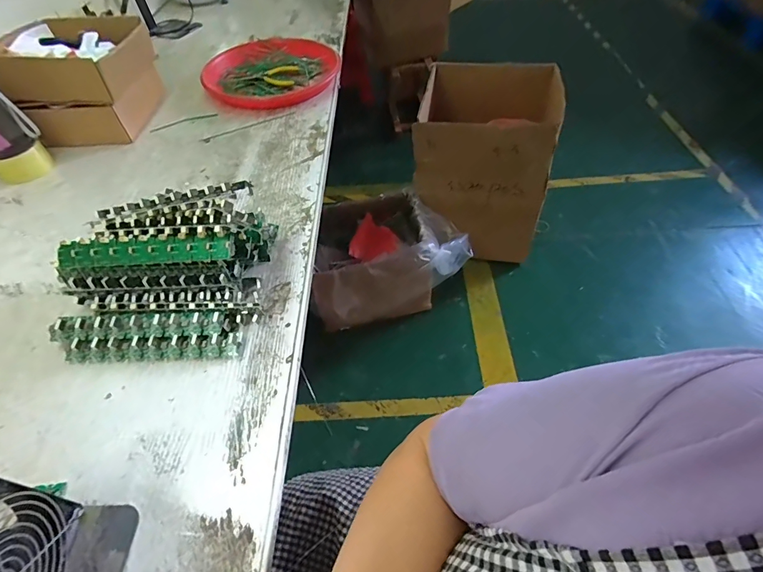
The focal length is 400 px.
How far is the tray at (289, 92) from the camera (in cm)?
86.9
